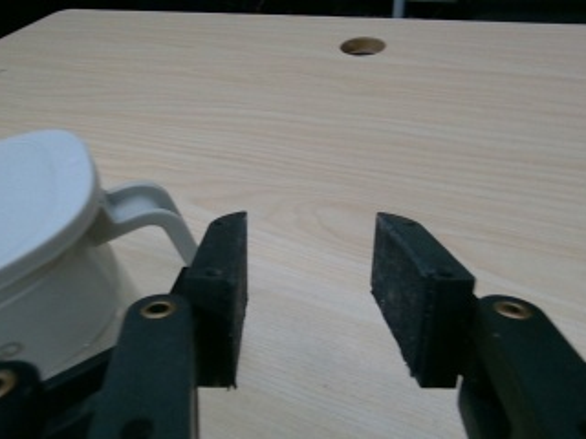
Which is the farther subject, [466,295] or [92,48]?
[92,48]

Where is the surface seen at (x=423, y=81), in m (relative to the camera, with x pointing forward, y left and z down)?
(0.374, -0.121, -0.129)

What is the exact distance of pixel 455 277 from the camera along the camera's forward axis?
0.07 m

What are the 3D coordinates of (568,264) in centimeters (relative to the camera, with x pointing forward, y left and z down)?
(22.3, -15.1, 2.5)

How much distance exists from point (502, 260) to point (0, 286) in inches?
9.19

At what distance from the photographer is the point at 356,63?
41.2 centimetres

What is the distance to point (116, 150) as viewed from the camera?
13.45 inches

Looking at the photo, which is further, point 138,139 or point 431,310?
point 138,139

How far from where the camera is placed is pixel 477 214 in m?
0.25

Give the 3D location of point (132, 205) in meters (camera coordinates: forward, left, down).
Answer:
(0.154, 0.063, -0.005)

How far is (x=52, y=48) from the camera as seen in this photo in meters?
0.53

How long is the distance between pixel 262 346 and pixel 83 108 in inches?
13.11

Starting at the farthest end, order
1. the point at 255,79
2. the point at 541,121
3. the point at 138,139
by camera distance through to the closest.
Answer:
the point at 255,79, the point at 138,139, the point at 541,121

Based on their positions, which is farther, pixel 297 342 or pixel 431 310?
pixel 297 342

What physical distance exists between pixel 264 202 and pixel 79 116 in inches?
9.55

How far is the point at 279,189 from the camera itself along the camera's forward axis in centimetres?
28.7

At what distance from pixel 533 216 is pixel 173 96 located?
1.094ft

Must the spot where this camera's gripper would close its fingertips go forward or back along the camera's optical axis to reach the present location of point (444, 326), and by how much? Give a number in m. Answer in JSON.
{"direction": "back", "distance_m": 0.037}

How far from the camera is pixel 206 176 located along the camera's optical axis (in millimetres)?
305

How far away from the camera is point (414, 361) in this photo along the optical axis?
0.08 metres

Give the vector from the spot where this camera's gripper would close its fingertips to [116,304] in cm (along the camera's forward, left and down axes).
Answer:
(4.0, 7.4, 2.7)

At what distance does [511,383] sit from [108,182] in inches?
12.40

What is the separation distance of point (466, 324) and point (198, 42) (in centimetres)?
50.4

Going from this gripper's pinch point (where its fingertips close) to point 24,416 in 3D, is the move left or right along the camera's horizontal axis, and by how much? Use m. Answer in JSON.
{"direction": "left", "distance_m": 0.041}

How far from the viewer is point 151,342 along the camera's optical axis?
60mm

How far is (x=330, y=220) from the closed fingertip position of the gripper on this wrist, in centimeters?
15.1

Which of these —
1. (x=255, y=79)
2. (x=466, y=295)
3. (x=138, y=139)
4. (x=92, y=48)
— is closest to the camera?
(x=466, y=295)
